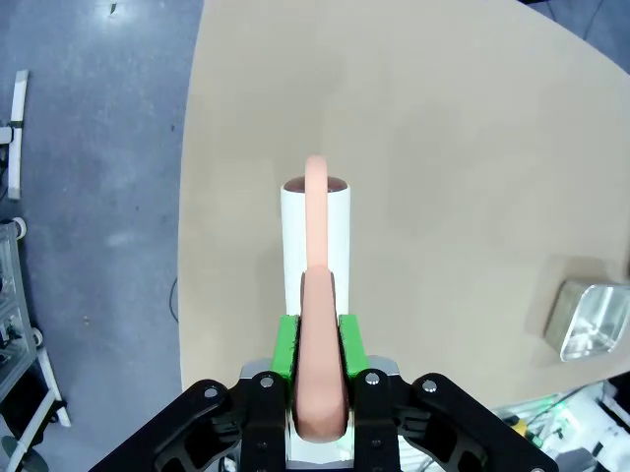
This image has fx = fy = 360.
[request] Could you check if the lint roller at (317, 231) is closer to the camera than 13 centimetres? Write 1 for yes and 0 for no.
[reply] 0
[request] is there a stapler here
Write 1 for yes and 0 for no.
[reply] 0
[request] Report the depth value at point (346, 141).
[reply] Around 34.8 centimetres
[request] closer one? point (513, 169) / point (315, 226)
[reply] Point (315, 226)
